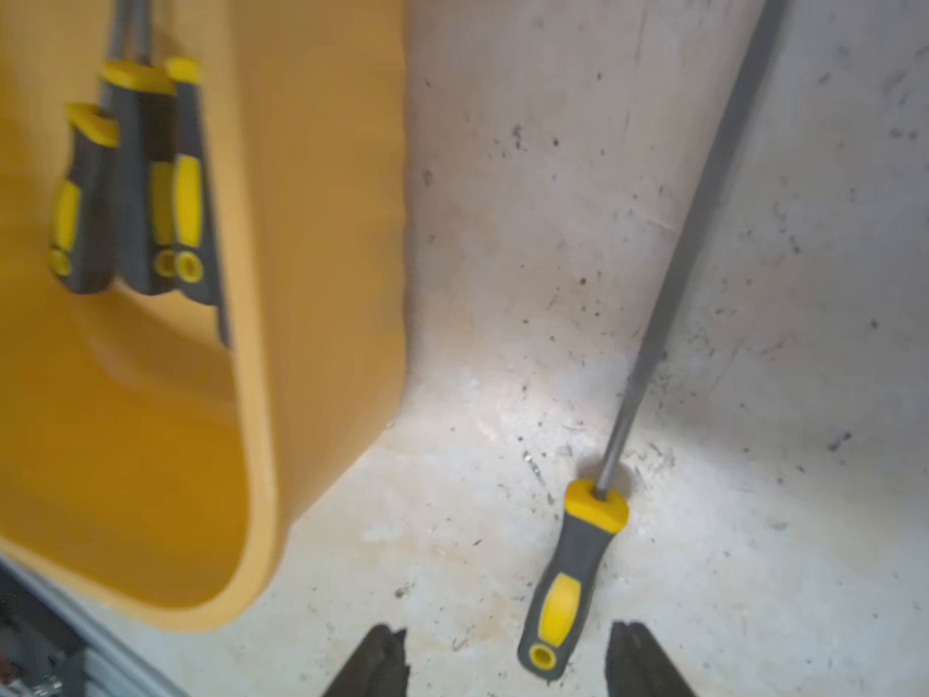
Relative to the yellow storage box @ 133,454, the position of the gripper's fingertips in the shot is lower.
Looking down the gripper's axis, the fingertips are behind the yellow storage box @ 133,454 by 6.6 centimeters.
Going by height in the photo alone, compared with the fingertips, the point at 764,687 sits lower.
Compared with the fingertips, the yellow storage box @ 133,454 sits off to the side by 12.4 centimeters left.
